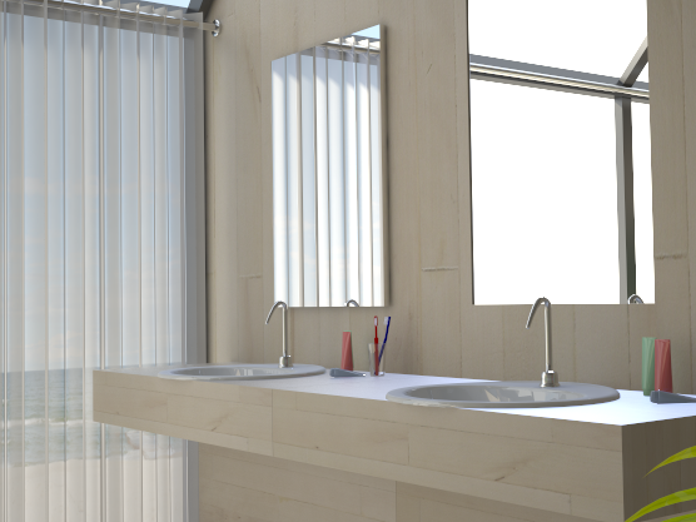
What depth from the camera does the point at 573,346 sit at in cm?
276

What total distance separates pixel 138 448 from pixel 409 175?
1.52m

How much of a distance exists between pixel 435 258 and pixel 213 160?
1.42 metres

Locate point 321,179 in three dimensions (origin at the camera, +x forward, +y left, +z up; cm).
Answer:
(368, 9, 27)

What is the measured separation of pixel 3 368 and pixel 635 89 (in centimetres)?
232

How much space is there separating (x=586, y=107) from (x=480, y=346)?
0.74m

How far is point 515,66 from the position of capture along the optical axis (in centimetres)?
294

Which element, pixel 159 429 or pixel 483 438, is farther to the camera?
pixel 159 429

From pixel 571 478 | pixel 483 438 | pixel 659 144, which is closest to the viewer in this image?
pixel 571 478

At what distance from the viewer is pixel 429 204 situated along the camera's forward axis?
3237mm

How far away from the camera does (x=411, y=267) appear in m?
3.31

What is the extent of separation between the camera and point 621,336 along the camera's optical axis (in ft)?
8.61

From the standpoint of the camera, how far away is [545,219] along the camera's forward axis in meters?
2.85

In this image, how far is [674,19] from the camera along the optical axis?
249 centimetres

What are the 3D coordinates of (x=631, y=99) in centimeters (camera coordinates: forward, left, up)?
(261, -68, 39)

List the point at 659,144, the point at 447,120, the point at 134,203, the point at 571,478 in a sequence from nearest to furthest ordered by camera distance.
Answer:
the point at 571,478 < the point at 659,144 < the point at 447,120 < the point at 134,203

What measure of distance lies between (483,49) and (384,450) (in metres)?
1.18

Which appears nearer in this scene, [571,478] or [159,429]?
[571,478]

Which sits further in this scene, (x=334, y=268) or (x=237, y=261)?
(x=237, y=261)

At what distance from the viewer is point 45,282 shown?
3.90 metres

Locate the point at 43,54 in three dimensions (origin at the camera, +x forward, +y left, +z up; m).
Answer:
(3.92, 1.05, 0.72)

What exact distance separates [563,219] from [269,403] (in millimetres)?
905

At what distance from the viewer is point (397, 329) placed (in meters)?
3.37
